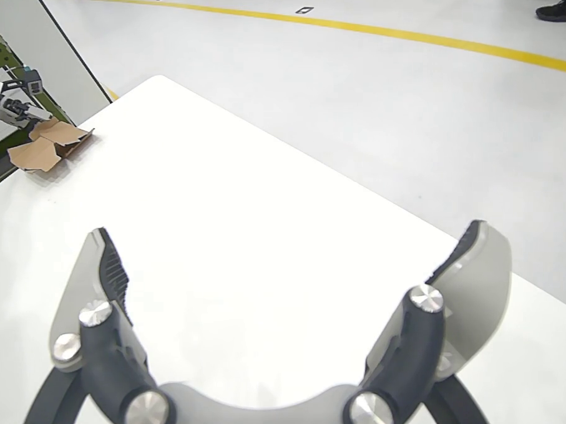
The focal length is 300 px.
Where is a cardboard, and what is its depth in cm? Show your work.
Position in the image: (54, 138)
Edges: (20, 168), (70, 125)
Size in pixels = √((70 − 20)² + (168 − 125)²) = 66 px
Actual size ≈ 13.1 cm
Distance from the camera = focal length × actual size ÷ size in pixels = 300 × 13.1 ÷ 66 = 59.5 cm
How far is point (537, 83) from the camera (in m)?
1.264
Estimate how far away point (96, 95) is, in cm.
131.5
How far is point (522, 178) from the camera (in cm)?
100.6
